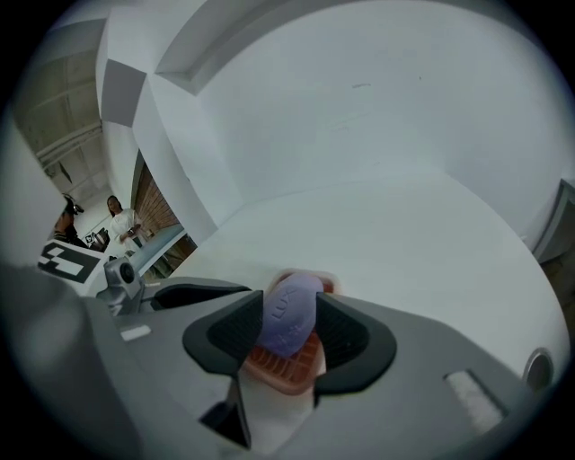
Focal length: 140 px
Of the surface at (261, 190) and the surface at (260, 245), nearest the camera position is the surface at (260, 245).
From the viewpoint of this photo, the surface at (379, 199) is 279 mm away.
The distance between the lens and the surface at (315, 161) is 404 mm.
